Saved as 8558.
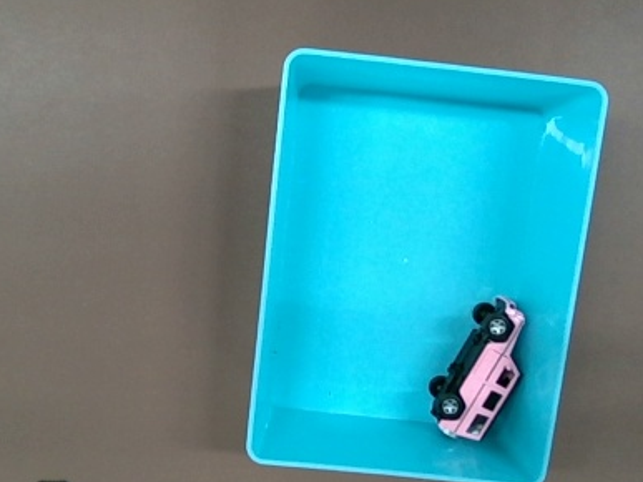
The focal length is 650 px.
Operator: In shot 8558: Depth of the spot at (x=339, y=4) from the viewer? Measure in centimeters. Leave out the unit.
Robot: 56.8
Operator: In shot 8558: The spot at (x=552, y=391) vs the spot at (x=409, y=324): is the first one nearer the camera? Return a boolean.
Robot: true
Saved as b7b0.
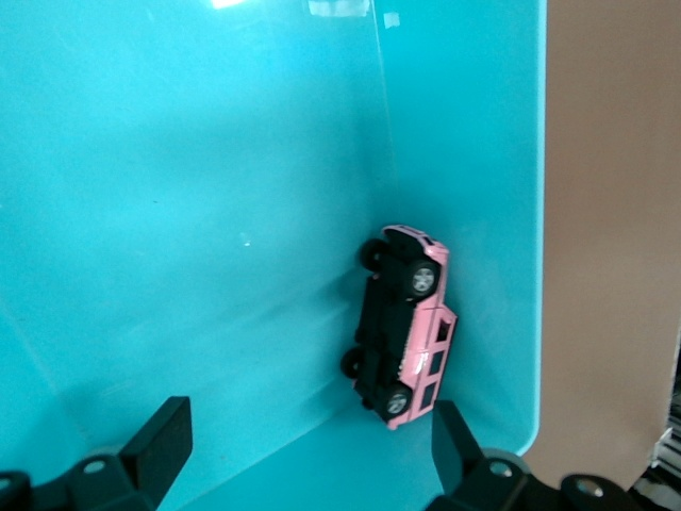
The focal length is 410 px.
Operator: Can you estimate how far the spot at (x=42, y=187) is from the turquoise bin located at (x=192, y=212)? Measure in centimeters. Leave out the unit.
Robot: 6.3
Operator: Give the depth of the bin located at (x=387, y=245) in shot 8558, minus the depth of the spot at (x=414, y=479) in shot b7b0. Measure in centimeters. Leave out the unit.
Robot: 34.4
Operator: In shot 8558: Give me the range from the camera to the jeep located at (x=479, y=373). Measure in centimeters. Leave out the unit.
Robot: 55.5
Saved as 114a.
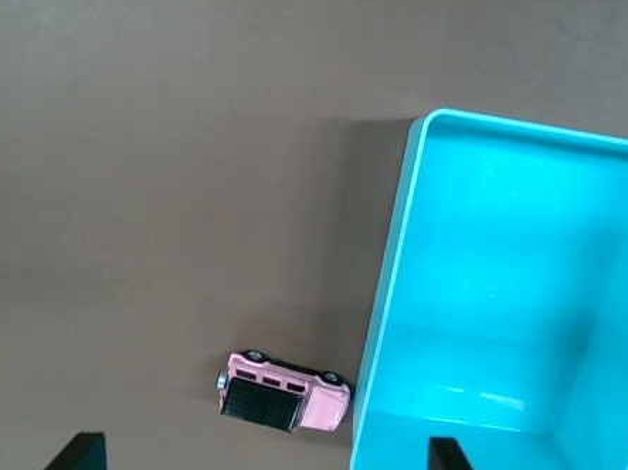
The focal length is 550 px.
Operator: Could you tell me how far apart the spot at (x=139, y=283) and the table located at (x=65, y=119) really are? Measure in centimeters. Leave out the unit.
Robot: 16.7
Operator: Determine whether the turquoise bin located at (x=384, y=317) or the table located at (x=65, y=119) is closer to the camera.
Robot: turquoise bin
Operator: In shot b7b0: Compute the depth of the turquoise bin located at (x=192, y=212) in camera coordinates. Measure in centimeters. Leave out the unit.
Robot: 21.0
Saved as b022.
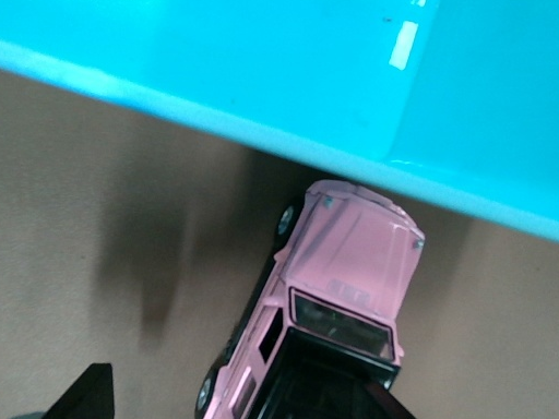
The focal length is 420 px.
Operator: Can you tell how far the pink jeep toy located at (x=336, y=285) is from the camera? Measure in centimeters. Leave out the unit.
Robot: 14.6
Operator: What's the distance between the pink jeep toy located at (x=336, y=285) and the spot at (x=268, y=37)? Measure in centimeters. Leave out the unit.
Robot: 9.8
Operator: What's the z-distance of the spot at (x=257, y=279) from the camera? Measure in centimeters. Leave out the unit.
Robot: 18.0
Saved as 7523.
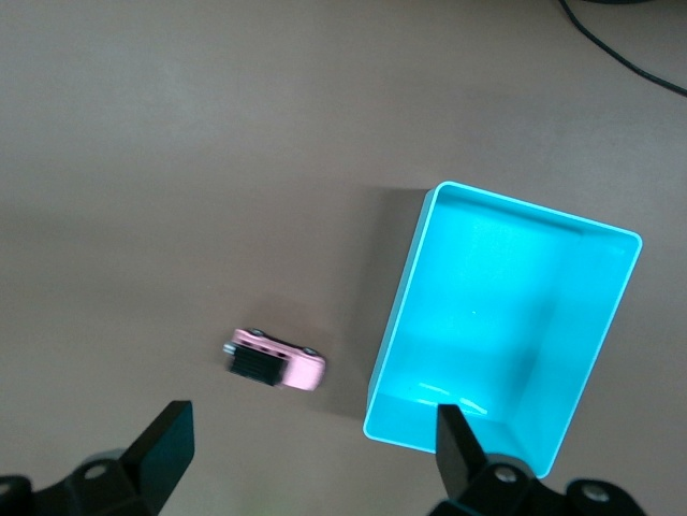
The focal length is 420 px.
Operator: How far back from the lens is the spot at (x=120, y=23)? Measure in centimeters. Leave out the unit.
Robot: 51.5
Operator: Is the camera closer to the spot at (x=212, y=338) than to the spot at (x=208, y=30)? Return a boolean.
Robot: false
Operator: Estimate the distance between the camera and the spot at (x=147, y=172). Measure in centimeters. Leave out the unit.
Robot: 55.0
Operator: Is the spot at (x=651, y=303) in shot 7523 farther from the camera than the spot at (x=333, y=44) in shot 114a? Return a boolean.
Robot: true
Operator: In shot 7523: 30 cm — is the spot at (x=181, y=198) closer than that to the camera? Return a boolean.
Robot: false
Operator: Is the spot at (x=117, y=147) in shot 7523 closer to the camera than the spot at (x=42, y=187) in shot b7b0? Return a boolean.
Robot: false
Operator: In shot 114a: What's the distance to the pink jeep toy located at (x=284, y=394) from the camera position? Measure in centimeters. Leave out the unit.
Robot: 51.8
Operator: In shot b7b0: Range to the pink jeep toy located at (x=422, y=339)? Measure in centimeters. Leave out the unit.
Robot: 25.1
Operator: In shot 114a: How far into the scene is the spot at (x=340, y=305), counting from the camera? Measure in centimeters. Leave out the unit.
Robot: 54.3
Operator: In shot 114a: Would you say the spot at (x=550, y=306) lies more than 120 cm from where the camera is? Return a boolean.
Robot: false
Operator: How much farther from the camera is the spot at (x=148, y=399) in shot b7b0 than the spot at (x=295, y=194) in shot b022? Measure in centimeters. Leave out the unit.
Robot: 4.7
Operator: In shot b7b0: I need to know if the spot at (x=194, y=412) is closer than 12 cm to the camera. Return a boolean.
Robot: false
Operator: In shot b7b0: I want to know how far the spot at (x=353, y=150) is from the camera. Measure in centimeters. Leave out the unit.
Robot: 25.0
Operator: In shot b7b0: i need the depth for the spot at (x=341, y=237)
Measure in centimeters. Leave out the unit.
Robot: 26.2
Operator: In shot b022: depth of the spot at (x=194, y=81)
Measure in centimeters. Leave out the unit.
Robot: 16.3
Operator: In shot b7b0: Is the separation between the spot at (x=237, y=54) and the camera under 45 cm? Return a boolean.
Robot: true
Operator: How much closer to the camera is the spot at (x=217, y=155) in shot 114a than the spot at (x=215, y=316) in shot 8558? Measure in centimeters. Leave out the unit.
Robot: 9.2
